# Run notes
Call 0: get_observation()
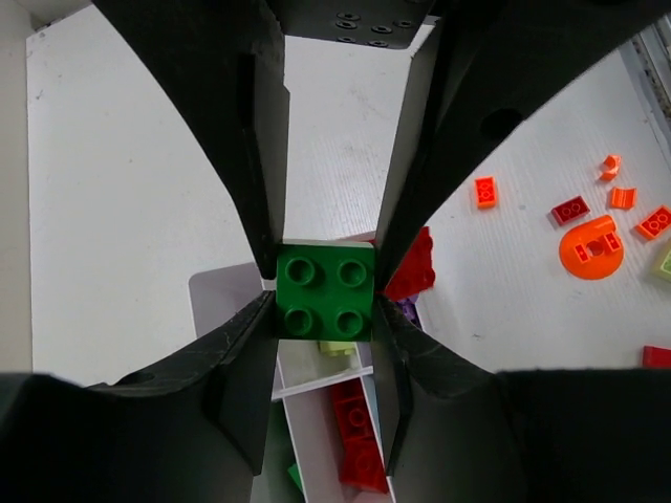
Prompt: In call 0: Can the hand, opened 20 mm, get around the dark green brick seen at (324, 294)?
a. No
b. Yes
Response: a. No

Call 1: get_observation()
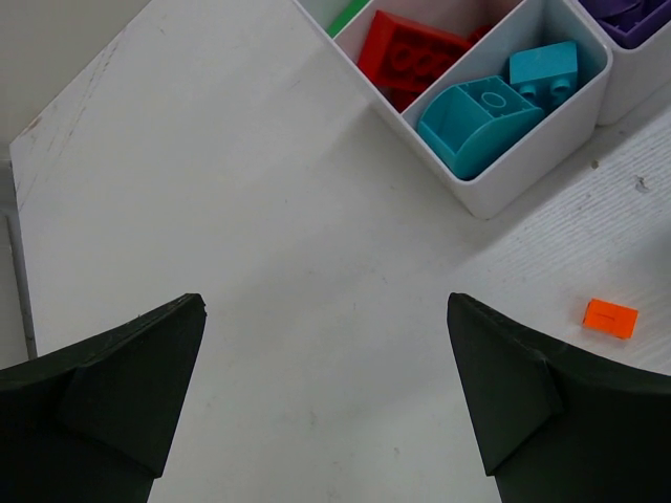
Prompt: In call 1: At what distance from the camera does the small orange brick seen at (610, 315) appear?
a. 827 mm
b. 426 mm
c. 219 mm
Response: c. 219 mm

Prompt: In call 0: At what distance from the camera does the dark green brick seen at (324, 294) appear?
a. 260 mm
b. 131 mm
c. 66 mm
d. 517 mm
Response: b. 131 mm

